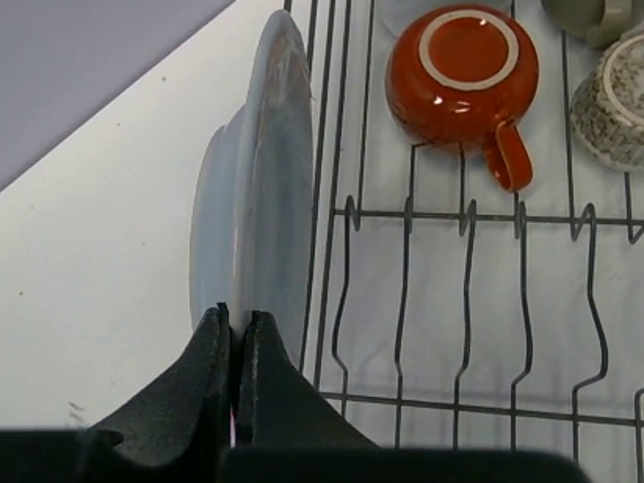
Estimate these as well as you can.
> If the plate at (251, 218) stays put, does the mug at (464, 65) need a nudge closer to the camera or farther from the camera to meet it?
closer
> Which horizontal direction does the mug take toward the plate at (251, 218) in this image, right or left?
left
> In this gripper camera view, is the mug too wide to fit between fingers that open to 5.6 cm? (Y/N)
Y.
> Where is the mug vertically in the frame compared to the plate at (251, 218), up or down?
up
